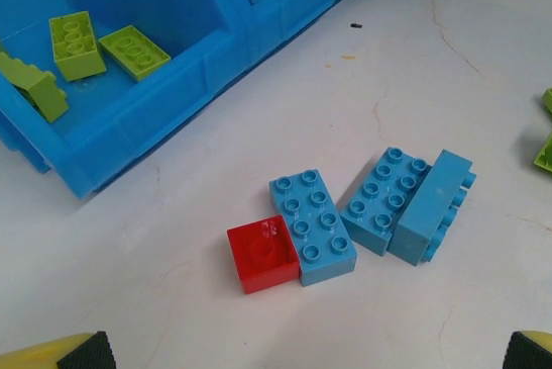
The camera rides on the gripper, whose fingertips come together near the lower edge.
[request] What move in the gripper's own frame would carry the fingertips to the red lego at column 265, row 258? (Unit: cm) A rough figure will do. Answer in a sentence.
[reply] The fingertips will meet the red lego at column 265, row 258 after a gripper-frame move of 2 cm left, 4 cm down and 10 cm forward.
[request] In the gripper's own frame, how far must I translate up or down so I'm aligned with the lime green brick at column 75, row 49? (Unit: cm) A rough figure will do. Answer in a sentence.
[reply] The gripper's vertical error to the lime green brick at column 75, row 49, expressed in its own frame, is 5 cm up.
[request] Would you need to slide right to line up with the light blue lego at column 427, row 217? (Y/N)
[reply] Y
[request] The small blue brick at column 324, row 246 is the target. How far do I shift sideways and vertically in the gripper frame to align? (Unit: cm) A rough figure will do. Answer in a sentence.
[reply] To center the small blue brick at column 324, row 246 on the tool axis, the gripper moves 1 cm right and 4 cm down.
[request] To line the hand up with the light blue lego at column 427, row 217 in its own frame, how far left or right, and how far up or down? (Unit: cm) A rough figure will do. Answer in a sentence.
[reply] The alignment correction needed for the light blue lego at column 427, row 217 in the gripper's own frame is 7 cm right and 3 cm down.
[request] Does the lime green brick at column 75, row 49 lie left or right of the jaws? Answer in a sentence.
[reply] From the hand's current position, the lime green brick at column 75, row 49 is to the left.
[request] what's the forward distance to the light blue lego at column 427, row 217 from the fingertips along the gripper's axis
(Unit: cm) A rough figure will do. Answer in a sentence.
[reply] To be level with the light blue lego at column 427, row 217, the gripper must still advance 12 cm.
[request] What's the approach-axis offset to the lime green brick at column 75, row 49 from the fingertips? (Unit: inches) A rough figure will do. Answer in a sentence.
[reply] To be level with the lime green brick at column 75, row 49, the gripper must still advance 10 in.
